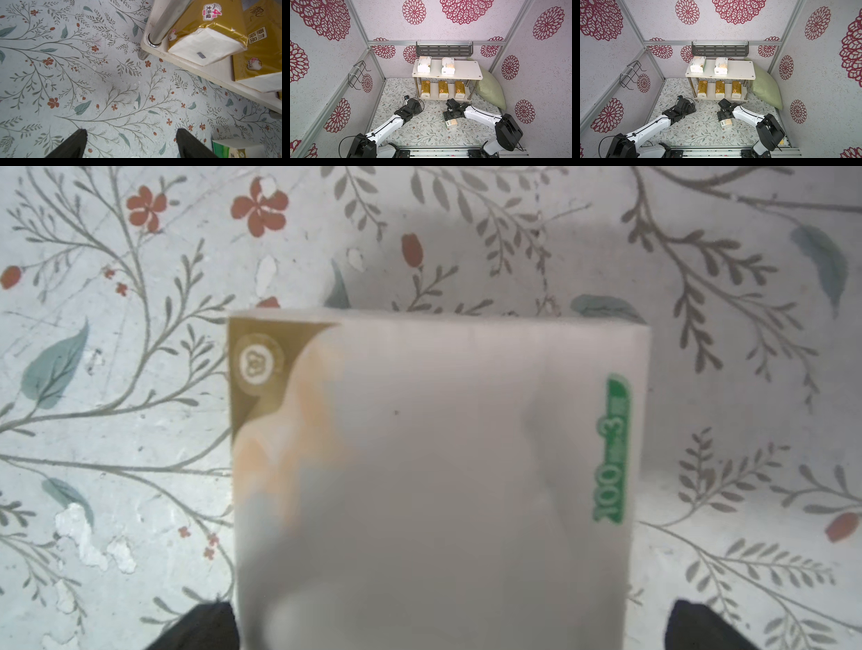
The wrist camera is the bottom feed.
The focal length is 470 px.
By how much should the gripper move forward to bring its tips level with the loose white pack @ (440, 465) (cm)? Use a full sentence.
Looking down the gripper's axis, the fingertips are behind the loose white pack @ (440, 465) by 1.1 centimeters.
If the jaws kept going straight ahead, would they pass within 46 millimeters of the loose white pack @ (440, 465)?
Yes
